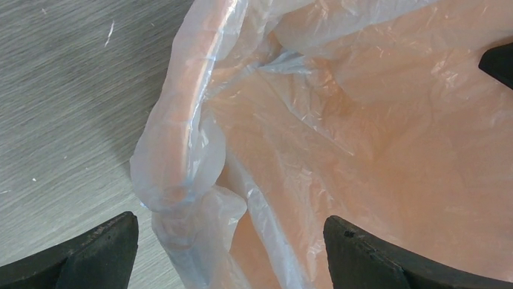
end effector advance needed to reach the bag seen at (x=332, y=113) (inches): 7
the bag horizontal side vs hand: right
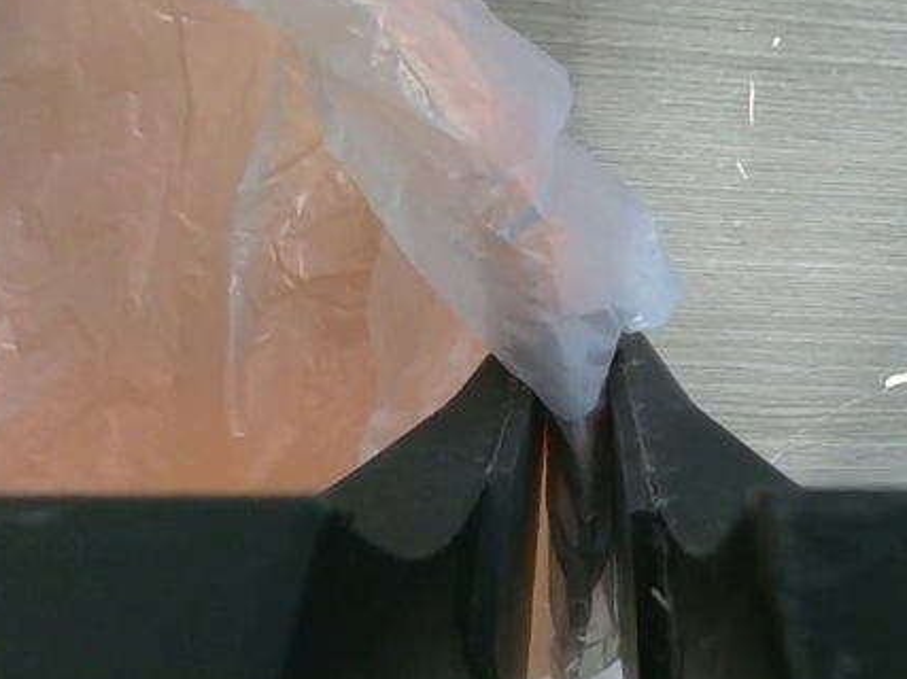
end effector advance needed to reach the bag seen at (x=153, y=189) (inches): 5
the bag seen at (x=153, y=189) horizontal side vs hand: left
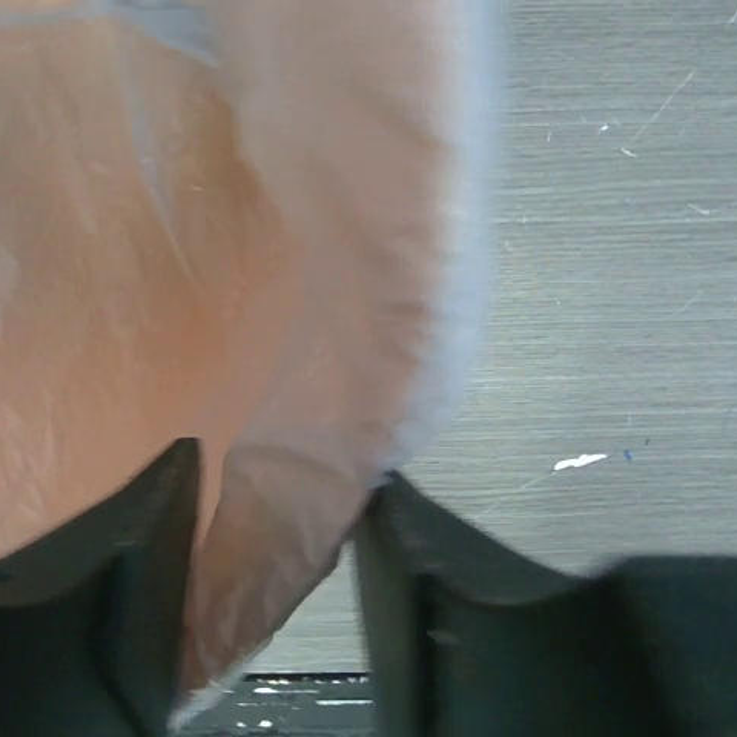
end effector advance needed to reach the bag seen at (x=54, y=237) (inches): 7
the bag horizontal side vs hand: left
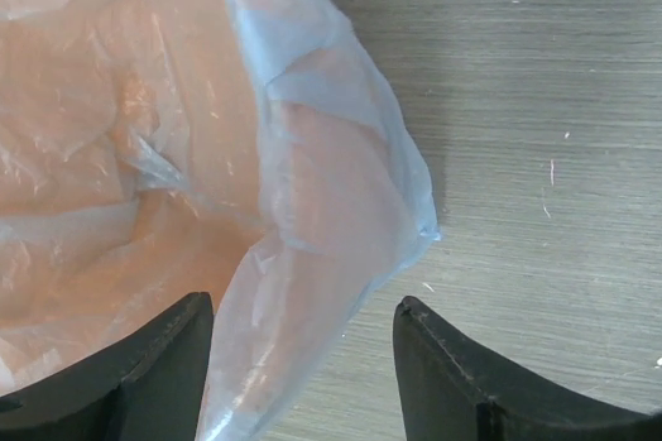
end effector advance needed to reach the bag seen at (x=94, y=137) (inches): 8
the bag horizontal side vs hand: left
